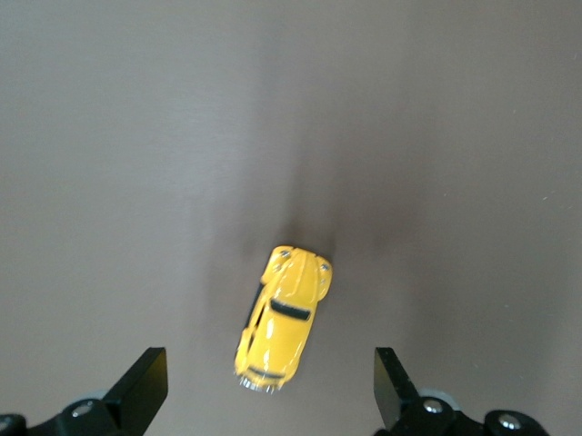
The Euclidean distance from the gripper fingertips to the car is 2.9 in.
